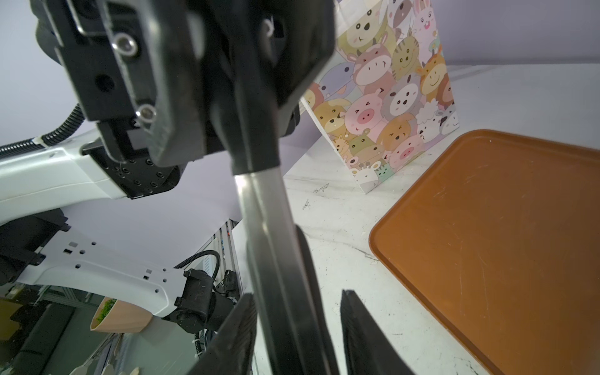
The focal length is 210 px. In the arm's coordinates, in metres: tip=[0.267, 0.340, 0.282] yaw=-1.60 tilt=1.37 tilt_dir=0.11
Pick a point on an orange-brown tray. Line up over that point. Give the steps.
Orange-brown tray: pixel (486, 238)
Going straight down, the gripper lands: below the image
Error right in the image ≈ 0.128 m
Error up in the image ≈ 0.121 m
Image right, in the arm's axes = (cos(yaw), sin(yaw)) = (cos(-1.60), sin(-1.60)) = (-0.029, -1.000)
Image up, in the arm's axes = (-sin(yaw), cos(yaw)) = (1.000, -0.029)
Move = error right × image right + error up × image up = 0.128 × (-0.029, -1.000) + 0.121 × (1.000, -0.029) = (0.117, -0.132) m
New position = tip + move = (0.267, 0.340) + (0.117, -0.132) = (0.384, 0.208) m
Distance to move = √(0.117² + (-0.132)²) = 0.176 m
Lined up before moving (within 0.02 m)? 0.176 ≥ 0.02, so no
